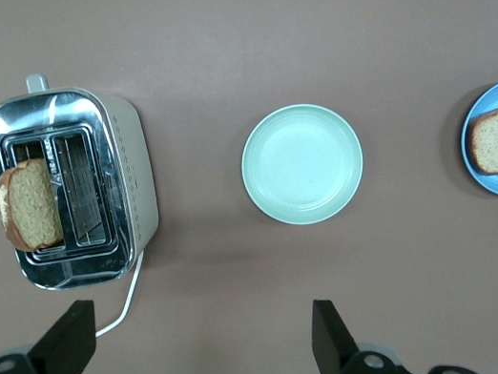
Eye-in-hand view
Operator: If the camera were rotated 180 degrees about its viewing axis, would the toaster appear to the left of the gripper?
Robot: No
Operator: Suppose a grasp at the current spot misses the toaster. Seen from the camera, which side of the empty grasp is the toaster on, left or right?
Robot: Left
